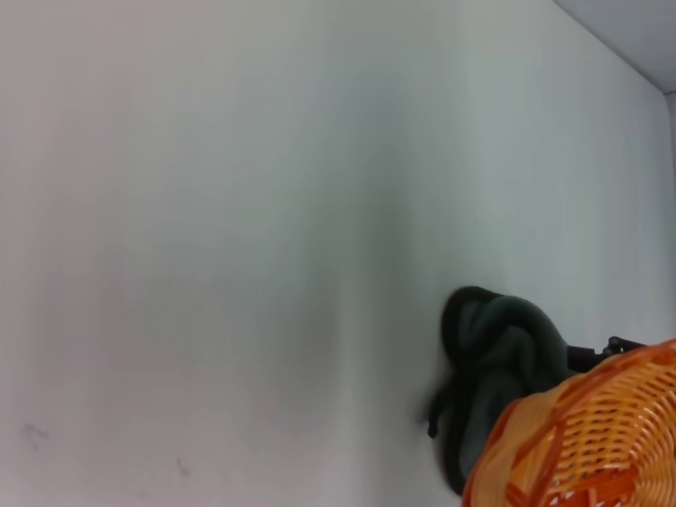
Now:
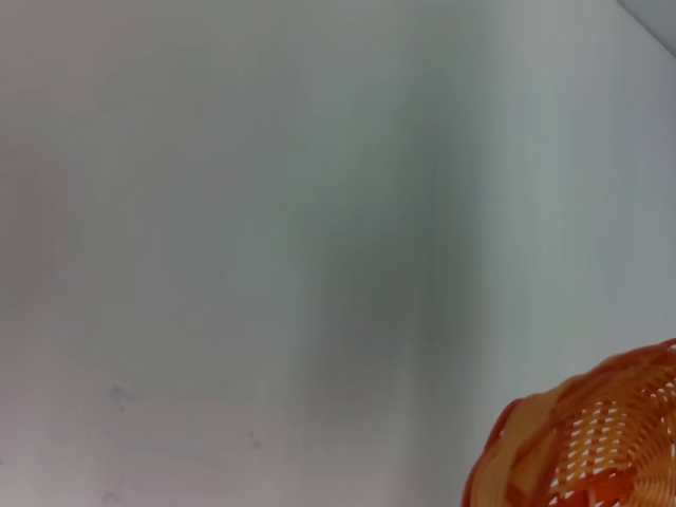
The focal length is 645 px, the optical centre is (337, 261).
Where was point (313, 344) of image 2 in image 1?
[242, 366]
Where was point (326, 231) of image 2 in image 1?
[253, 251]
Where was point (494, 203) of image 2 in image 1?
[431, 211]
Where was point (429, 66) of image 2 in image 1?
[357, 78]
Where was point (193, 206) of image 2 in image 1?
[106, 234]
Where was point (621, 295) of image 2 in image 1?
[566, 293]
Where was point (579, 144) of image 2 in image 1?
[518, 147]
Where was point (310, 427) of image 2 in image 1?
[241, 449]
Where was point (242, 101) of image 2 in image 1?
[156, 125]
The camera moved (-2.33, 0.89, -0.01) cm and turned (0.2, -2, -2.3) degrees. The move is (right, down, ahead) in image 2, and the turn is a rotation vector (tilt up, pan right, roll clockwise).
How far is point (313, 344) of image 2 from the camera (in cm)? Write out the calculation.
In image 1: (242, 366)
Lens distortion: small
Corrected for the turn = (242, 366) rotated by (-0.2, 2, 2.3) degrees = (261, 364)
Disparity in x = 261 - 313 = -52 px
Pixels from centre = 261 - 337 = -76 px
Depth = (focal length * move right - pixels from centre * move ahead) / disparity = (645 * (-2.33) - (-76) * (-0.01)) / (-52) = (-1502.85 - 0.76) / (-52) = -1503.61 / (-52) = 28.9 cm
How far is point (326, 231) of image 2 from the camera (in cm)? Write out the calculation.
In image 1: (253, 251)
Lens distortion: small
Corrected for the turn = (253, 251) rotated by (-0.2, 2, 2.3) degrees = (276, 250)
Disparity in x = 276 - 326 = -50 px
Pixels from centre = 276 - 337 = -61 px
Depth = (focal length * move right - pixels from centre * move ahead) / disparity = (645 * (-2.33) - (-61) * (-0.01)) / (-50) = (-1502.85 - 0.61) / (-50) = -1503.46 / (-50) = 30.1 cm
